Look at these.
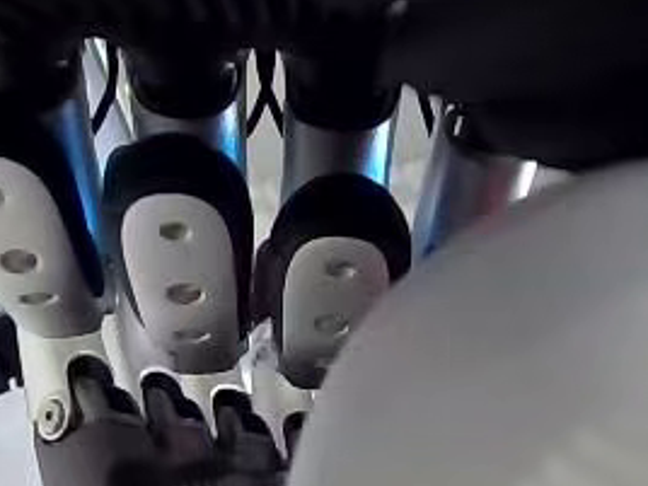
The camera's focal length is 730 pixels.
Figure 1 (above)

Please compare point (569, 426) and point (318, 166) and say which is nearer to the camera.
Point (569, 426).
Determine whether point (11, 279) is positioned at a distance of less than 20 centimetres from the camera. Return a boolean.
True
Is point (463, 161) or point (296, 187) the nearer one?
Point (463, 161).
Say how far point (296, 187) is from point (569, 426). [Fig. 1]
6.9 centimetres.
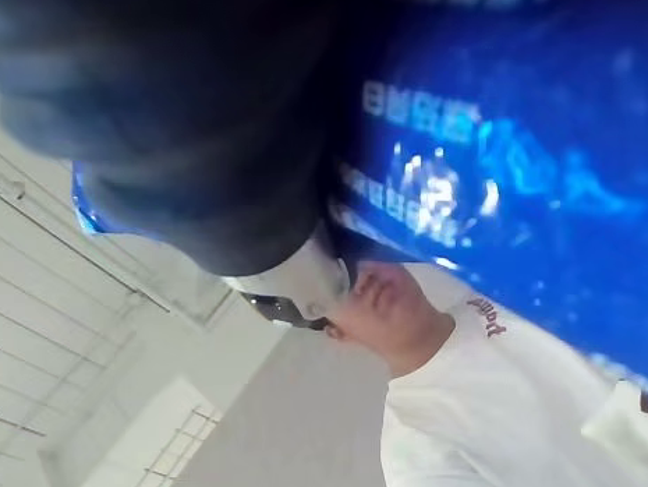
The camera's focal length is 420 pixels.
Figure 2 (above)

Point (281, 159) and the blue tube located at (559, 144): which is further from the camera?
Point (281, 159).
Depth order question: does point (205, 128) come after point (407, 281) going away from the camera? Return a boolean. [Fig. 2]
False
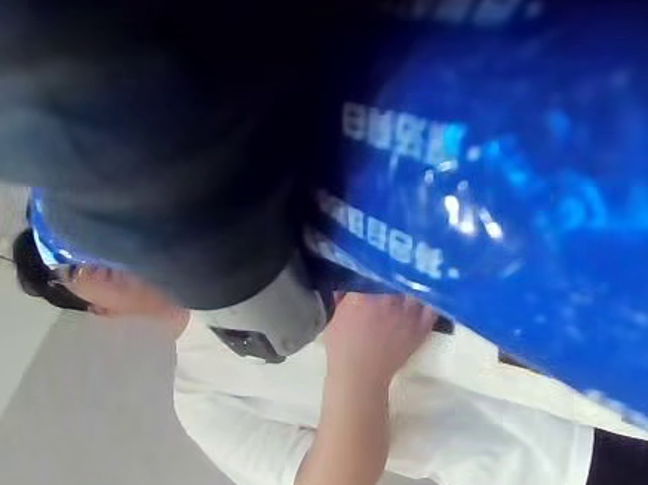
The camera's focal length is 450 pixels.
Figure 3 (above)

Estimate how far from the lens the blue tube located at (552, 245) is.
5.0 centimetres.
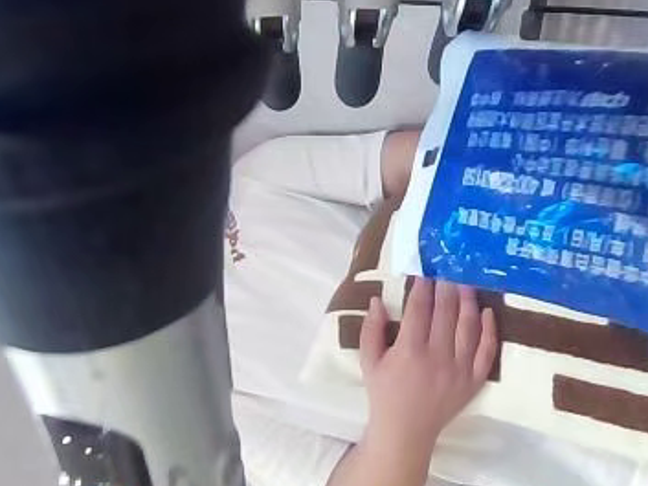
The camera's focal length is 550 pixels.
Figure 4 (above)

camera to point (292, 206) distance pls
68.1 centimetres.
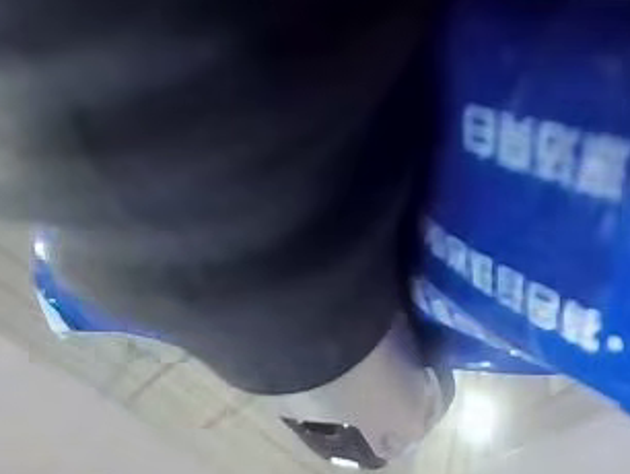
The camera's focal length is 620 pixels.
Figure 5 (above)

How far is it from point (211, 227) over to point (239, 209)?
0.4 centimetres.
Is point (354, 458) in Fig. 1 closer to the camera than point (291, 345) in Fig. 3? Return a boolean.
True
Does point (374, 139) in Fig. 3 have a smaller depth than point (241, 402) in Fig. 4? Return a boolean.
True
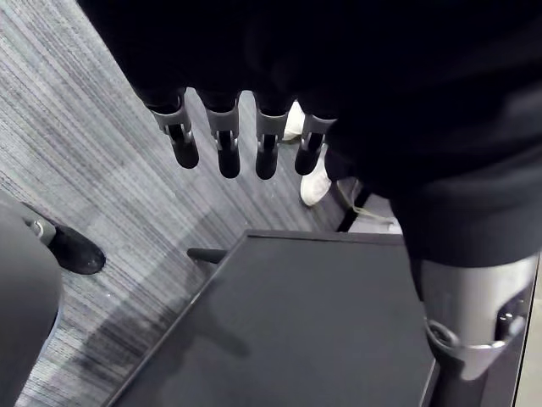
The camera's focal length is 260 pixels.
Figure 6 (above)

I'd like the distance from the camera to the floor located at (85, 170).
51.2 centimetres.
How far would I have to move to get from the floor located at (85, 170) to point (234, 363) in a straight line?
48.6 centimetres.
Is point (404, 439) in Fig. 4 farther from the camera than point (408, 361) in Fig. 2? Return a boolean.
False
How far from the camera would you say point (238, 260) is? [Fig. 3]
7.8 centimetres.
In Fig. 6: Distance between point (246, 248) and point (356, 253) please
20.5 centimetres.
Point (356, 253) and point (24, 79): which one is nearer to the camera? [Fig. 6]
Point (356, 253).
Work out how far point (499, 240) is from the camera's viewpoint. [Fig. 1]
6.5 centimetres.
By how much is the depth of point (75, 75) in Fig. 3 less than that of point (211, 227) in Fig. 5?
2.2 centimetres.
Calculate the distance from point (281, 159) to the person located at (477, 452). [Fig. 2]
60.3 centimetres.
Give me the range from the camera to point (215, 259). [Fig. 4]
7.5 centimetres.
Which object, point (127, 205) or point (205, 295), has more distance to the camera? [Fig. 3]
Point (205, 295).
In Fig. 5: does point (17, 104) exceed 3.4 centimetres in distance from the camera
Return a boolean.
True
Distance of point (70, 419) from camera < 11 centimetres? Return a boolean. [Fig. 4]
True
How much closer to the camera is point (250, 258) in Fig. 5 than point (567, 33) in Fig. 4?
38.1 centimetres.
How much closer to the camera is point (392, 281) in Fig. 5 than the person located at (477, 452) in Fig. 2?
47.4 centimetres.
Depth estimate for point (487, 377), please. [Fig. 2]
60.1 centimetres.
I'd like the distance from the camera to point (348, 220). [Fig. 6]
99.8 centimetres.
